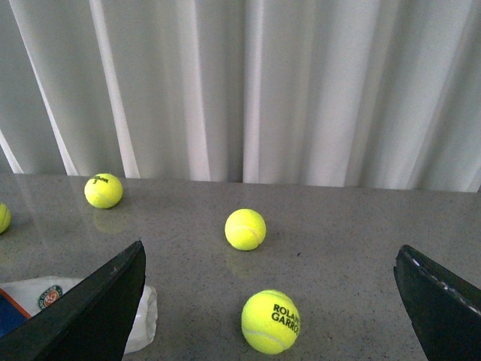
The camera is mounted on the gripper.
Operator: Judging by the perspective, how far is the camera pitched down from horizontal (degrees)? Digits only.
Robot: 29
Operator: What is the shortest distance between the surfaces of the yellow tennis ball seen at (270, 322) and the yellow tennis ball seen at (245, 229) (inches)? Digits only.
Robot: 5.1
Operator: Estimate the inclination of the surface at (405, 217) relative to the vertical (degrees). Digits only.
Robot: 90
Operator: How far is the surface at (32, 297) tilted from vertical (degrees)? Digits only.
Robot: 72
